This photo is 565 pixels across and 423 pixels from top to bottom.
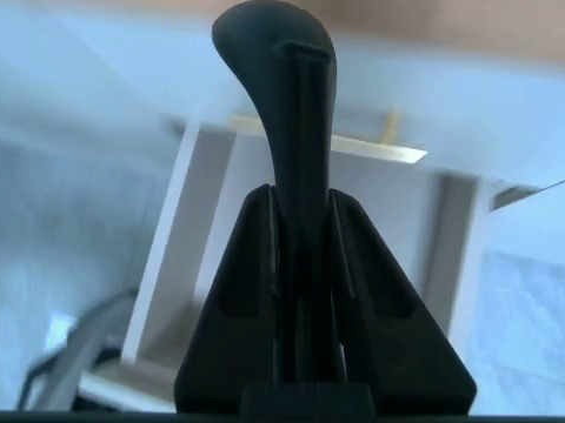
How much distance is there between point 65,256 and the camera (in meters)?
0.95

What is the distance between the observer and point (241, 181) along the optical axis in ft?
1.73

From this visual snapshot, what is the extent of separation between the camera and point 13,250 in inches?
38.60

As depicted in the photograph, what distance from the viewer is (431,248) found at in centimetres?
48.6

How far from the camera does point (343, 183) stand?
20.19 inches

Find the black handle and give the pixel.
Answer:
(277, 81)

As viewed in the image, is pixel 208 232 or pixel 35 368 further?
pixel 35 368

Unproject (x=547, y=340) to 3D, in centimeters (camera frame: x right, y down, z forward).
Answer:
(52.4, 25.5, 76.9)

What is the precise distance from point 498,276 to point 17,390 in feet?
3.87

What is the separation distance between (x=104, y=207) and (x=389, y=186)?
0.71m

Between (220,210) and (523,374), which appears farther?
(523,374)

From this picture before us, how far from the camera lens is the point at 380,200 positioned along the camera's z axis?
504 mm

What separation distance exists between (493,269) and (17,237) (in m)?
1.14

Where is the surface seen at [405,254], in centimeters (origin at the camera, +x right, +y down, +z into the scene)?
(15.5, 5.4, 49.2)

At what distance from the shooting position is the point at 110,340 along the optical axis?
716 millimetres

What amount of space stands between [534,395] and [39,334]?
3.725 feet

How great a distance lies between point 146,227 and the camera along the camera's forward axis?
2.980ft
